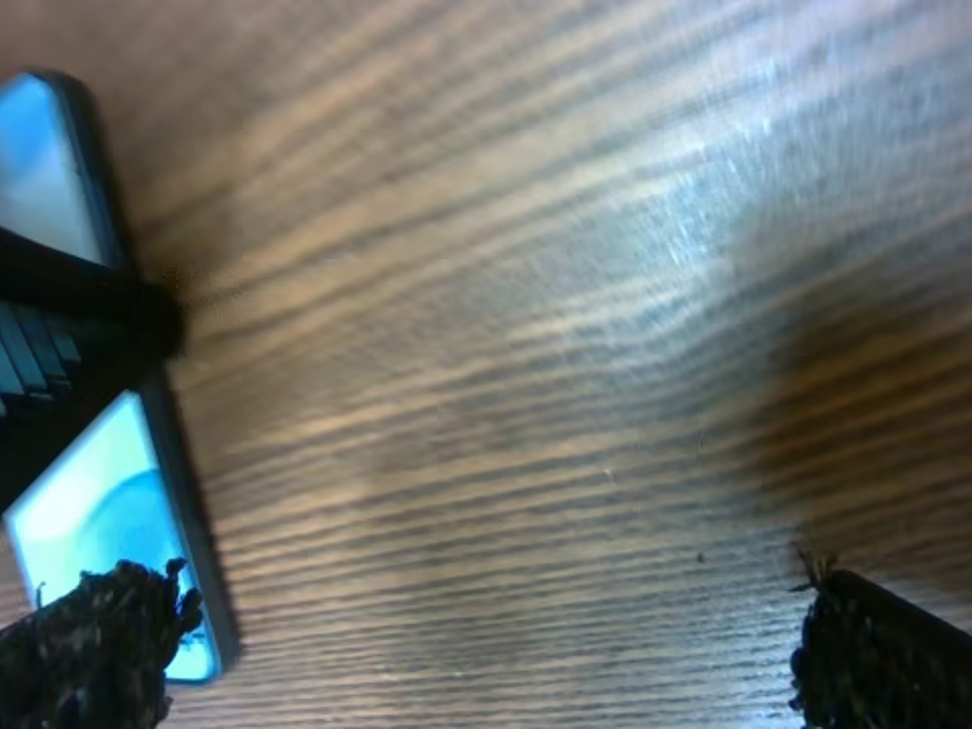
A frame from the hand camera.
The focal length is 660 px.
1. Along the approach axis only, how far from the fingertips to the phone at pixel [13, 163]? (Unit: cm) Tell me briefly.
10.1 cm more.
2. What left-right shift would put the TCP in line with the phone at pixel [13, 163]? (Unit: cm) Tell me briefly.
12.5 cm to the left.
3. From the wrist camera's point of view, how high or low is the phone at pixel [13, 163] relative to the gripper's aim? (Unit: cm) Answer in a sentence.
Shift 4.8 cm up to line up.
